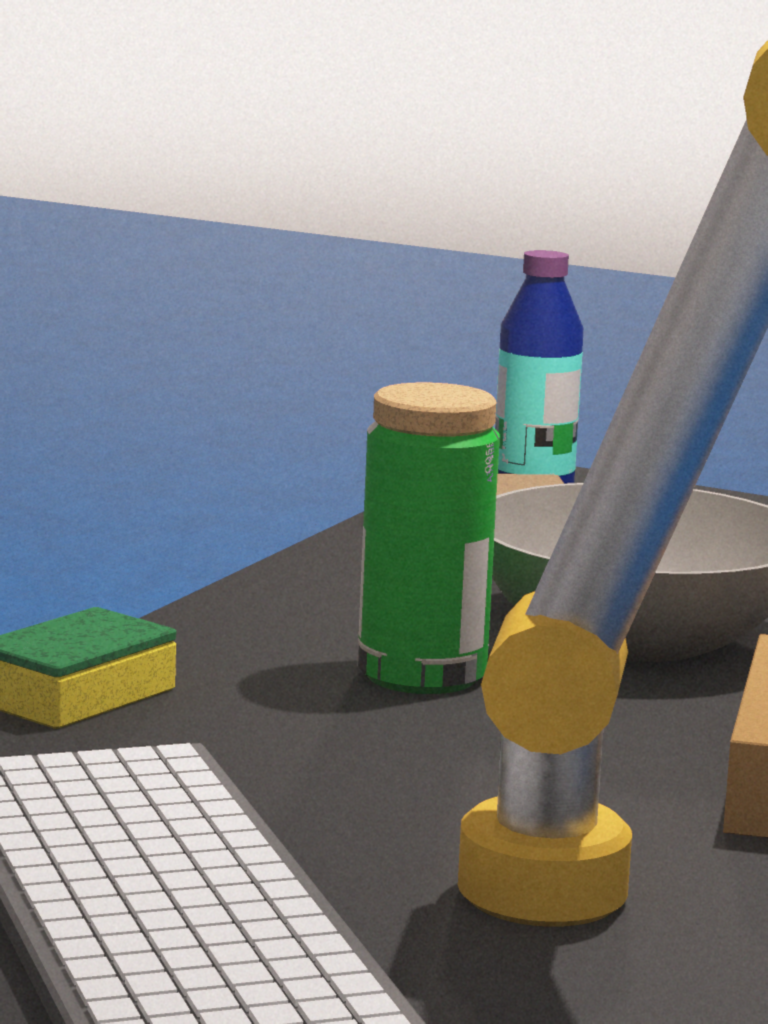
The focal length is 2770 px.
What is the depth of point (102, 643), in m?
1.398
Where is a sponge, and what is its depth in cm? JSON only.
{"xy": [84, 666], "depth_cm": 137.4}
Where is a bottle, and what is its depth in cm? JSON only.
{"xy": [540, 373], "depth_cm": 183.2}
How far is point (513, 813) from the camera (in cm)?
116.4
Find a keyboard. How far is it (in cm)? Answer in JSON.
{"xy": [170, 899], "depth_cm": 113.4}
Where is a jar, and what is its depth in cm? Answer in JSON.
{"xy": [428, 537], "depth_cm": 141.8}
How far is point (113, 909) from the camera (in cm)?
111.4
